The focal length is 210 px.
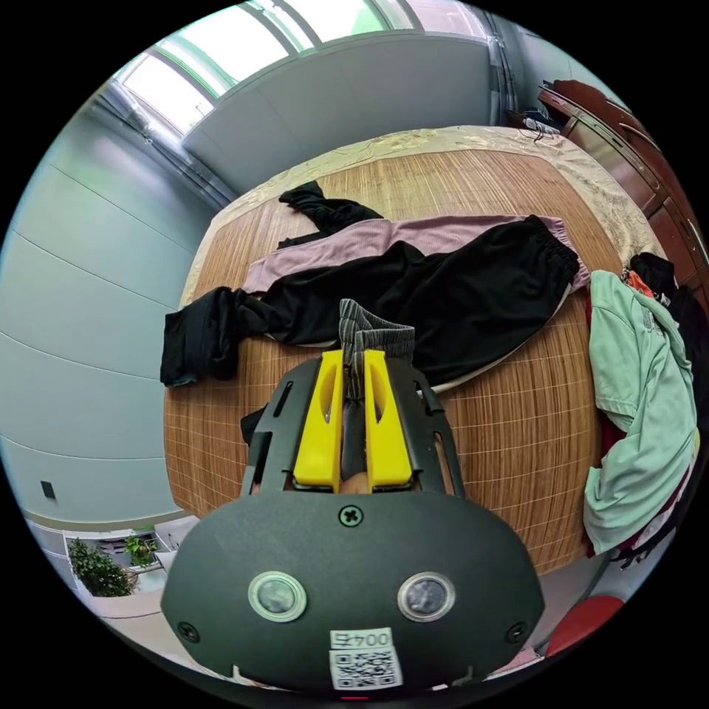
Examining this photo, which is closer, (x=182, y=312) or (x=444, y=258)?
(x=444, y=258)

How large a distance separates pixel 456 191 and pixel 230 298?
84.8 centimetres

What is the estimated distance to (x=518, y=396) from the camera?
1.191 feet

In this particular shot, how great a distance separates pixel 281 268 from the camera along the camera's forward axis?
25.26 inches

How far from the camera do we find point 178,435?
731 millimetres

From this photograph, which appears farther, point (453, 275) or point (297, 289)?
point (297, 289)

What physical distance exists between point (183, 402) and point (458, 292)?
111.8 cm

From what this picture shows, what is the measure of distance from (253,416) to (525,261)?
2.827ft

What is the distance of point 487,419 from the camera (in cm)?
37.9

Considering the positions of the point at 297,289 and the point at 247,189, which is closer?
the point at 297,289

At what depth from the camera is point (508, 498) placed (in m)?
0.316

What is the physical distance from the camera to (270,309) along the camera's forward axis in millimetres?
585

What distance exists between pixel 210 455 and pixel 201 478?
14.7 cm

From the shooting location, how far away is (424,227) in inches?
19.85

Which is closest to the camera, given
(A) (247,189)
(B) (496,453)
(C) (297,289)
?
(B) (496,453)

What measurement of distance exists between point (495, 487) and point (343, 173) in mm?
1254

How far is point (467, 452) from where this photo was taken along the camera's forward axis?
1.239ft

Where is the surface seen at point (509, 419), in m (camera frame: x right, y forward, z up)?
(0.340, 0.361, -0.130)

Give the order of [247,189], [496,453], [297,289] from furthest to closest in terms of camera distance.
1. [247,189]
2. [297,289]
3. [496,453]

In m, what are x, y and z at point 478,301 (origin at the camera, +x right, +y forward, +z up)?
(0.280, 0.401, 0.129)

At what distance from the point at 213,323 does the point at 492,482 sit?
858 mm

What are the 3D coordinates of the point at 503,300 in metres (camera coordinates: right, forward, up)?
(0.339, 0.381, 0.132)

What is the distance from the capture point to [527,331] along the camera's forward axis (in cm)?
36.4
